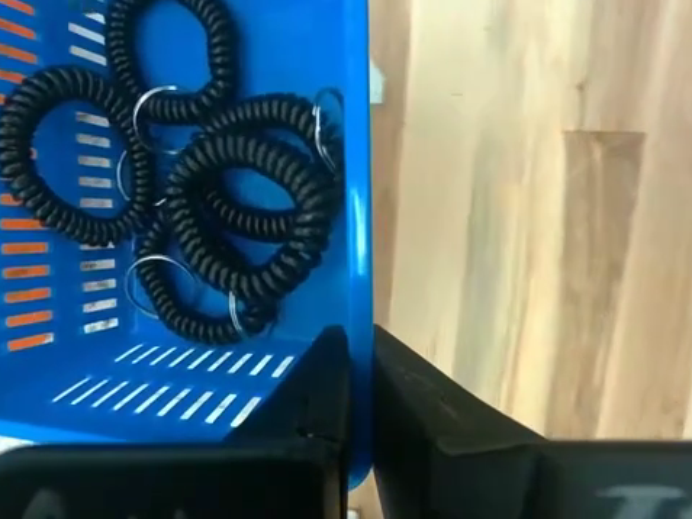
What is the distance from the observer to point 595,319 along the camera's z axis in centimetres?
28.6

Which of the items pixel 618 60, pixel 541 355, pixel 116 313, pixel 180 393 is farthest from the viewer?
pixel 541 355

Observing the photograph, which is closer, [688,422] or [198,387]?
[198,387]

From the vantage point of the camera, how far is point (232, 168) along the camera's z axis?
0.489 ft

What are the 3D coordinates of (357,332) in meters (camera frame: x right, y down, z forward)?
(0.002, 0.014, 0.090)

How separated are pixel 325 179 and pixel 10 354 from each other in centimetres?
10.6

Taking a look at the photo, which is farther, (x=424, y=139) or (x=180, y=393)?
(x=424, y=139)

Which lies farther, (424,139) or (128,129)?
(424,139)

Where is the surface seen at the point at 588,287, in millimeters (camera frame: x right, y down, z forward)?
(142, 17, 285)

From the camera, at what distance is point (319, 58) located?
0.476 ft

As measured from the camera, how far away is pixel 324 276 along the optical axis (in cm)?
14.9

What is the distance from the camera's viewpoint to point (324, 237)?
0.136 meters

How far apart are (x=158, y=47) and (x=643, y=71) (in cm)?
24.9

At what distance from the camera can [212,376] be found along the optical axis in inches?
5.53

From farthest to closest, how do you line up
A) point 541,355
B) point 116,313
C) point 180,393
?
point 541,355
point 116,313
point 180,393

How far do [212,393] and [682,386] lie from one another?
278mm

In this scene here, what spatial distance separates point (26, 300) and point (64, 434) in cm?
4.6

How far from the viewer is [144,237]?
0.154m

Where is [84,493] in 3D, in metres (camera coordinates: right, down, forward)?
(-0.020, 0.018, 0.034)

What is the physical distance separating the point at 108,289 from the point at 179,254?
2.9 centimetres

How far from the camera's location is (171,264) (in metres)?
0.156

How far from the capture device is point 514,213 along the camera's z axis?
0.288 meters

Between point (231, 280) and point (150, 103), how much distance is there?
2.54 inches
